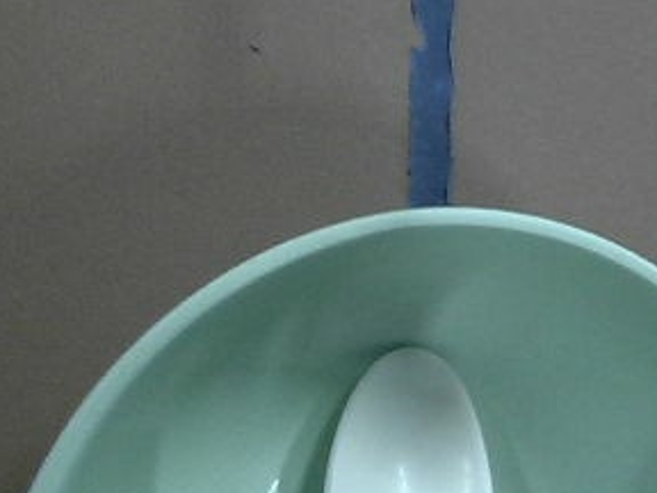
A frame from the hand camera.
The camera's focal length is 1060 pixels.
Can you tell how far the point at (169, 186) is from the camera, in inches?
8.5 in
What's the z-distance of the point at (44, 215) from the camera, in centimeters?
21.3 cm
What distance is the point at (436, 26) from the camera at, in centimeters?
22.2 cm
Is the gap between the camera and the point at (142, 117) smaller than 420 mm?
yes
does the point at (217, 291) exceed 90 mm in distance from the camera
yes
